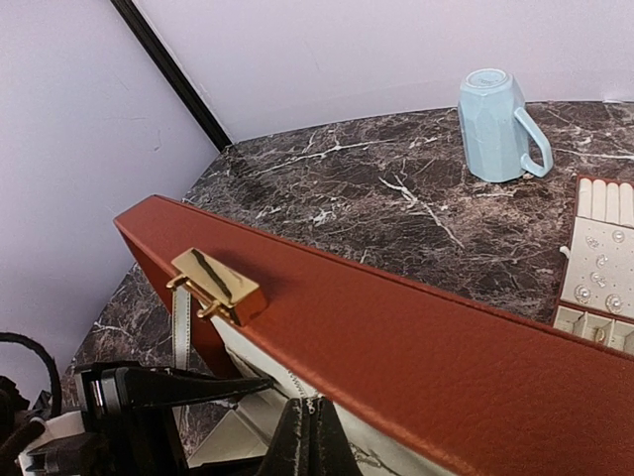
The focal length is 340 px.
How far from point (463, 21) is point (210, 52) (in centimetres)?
50.2

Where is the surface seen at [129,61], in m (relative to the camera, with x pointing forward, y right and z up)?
(0.620, -0.401, 0.396)

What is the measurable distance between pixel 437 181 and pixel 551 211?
0.145 metres

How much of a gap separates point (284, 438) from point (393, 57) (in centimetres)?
55.8

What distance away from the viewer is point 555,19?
0.312 meters

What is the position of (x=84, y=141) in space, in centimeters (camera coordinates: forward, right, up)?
(56.6, -45.1, 19.7)

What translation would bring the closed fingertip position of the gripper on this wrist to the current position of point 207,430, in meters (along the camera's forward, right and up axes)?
(0.206, -0.103, -0.144)

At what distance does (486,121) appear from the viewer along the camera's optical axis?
0.971 ft

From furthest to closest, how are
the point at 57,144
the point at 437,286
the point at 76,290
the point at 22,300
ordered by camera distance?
the point at 76,290, the point at 57,144, the point at 22,300, the point at 437,286

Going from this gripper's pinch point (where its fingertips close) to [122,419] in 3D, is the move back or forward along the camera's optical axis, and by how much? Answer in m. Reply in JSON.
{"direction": "forward", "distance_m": 0.038}

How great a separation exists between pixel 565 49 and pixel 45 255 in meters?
0.935

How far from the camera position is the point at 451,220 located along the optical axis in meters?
0.341

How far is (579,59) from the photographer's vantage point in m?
0.334

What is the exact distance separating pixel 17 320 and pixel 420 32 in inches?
33.57

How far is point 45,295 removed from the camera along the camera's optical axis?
0.510 meters

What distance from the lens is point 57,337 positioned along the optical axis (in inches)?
20.58

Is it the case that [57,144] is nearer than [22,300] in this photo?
No

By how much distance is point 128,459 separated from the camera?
124 millimetres

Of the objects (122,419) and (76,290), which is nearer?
(122,419)

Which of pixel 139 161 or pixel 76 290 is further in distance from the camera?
pixel 139 161

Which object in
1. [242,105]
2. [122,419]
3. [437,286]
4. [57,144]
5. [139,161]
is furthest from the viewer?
[242,105]

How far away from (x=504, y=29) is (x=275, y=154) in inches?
18.02

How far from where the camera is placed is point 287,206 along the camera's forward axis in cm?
49.7

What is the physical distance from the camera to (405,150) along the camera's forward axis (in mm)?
459

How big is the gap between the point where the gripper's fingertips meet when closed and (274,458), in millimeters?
33

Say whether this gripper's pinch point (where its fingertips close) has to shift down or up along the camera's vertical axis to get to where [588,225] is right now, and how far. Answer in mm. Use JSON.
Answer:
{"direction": "up", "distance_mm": 63}

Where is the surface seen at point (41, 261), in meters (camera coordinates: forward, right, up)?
(0.506, -0.505, -0.043)
